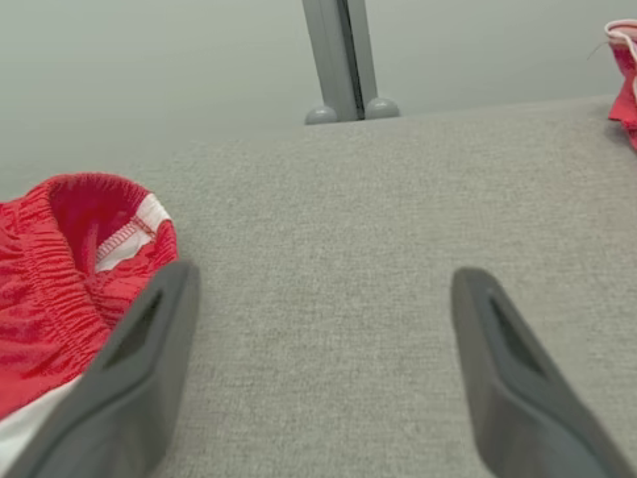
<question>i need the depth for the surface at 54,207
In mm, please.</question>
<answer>289 mm</answer>
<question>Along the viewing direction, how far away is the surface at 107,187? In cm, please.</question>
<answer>32.2 cm</answer>
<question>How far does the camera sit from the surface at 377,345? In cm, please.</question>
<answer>26.0 cm</answer>
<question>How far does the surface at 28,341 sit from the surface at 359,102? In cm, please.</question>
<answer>59.2 cm</answer>
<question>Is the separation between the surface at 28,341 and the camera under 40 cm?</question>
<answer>yes</answer>
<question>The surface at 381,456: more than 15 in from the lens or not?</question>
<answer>no</answer>
